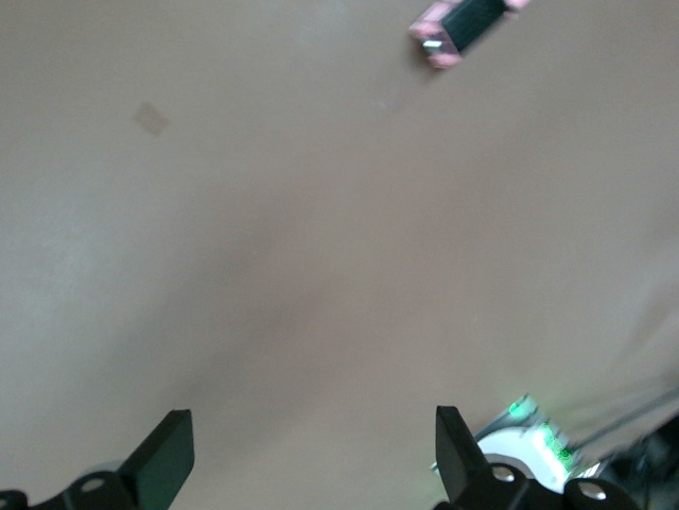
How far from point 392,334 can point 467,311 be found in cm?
11.0

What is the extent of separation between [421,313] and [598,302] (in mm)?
274

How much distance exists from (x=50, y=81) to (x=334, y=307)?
0.39m

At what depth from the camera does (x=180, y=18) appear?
397 mm

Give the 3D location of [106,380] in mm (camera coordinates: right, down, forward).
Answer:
(-303, 155, 523)

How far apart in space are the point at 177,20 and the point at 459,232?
390 millimetres

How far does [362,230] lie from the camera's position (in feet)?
1.66

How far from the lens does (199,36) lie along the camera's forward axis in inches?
15.93

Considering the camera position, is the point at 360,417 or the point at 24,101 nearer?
the point at 24,101

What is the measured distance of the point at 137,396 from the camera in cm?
53.8

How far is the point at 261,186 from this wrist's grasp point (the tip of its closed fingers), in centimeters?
34.5

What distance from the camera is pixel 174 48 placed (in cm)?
40.5

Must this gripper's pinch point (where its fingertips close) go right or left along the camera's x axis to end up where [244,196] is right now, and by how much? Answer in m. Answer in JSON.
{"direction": "left", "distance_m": 0.101}

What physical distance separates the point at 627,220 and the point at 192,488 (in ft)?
2.40

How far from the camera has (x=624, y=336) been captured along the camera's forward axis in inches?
24.95

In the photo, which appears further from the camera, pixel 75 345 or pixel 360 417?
pixel 360 417

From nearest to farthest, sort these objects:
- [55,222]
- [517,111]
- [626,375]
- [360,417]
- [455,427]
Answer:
1. [455,427]
2. [55,222]
3. [517,111]
4. [360,417]
5. [626,375]

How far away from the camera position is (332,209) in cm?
48.9

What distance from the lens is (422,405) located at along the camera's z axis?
620 millimetres

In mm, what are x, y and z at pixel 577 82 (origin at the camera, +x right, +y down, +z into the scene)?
(277, -209, 480)

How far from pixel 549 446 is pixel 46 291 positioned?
0.76 m

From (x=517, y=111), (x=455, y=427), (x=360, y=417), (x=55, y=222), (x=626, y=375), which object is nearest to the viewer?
(x=455, y=427)

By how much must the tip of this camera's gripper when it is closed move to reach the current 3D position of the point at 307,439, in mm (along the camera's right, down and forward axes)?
(-43, 204, 444)

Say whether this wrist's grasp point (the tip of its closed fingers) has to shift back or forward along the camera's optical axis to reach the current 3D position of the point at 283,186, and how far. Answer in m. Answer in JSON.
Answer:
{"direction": "forward", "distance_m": 0.306}

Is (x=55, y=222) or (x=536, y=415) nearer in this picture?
(x=55, y=222)

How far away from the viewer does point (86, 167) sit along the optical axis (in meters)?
0.43

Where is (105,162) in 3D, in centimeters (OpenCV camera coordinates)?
(-25.1, -10.3, 43.2)
